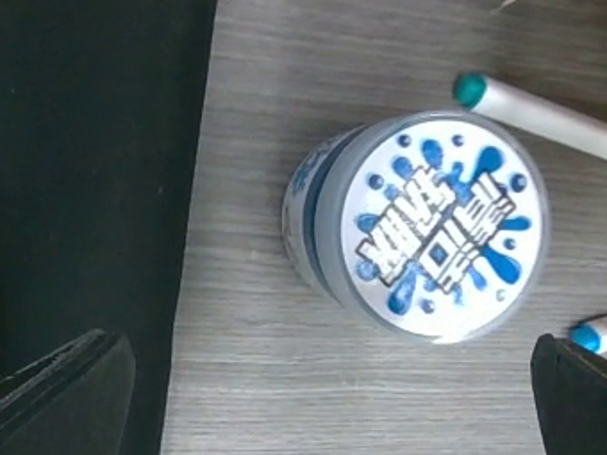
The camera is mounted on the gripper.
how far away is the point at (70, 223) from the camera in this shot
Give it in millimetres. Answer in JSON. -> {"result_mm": 222}
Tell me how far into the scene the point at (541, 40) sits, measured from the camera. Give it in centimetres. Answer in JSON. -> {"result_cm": 26.5}
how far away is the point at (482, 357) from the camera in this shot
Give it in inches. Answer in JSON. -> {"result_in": 10.5}
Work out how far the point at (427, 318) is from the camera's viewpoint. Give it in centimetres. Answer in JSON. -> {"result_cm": 18.6}
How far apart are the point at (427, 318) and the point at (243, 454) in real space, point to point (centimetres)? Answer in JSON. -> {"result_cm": 10.1}
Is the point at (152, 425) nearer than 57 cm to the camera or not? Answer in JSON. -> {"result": true}
